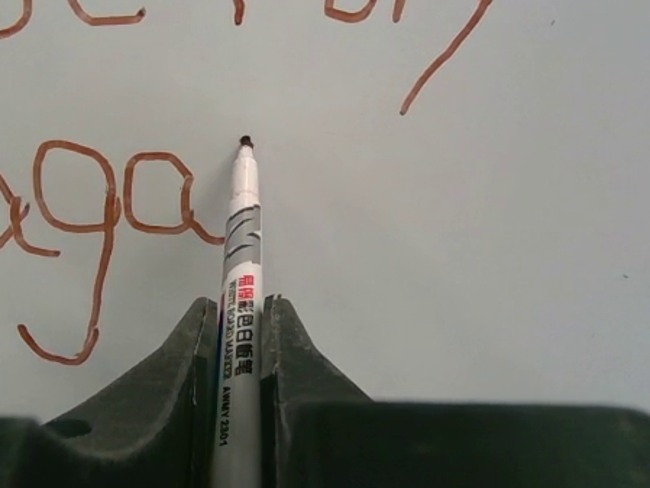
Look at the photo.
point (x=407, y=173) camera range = 21.9 centimeters
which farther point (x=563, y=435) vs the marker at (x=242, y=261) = the marker at (x=242, y=261)
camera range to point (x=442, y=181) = 22.3 centimeters
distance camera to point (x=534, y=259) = 24.7 centimeters
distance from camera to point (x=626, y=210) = 24.5 centimeters
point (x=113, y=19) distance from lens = 17.6 centimeters
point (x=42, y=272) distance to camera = 20.8 centimeters
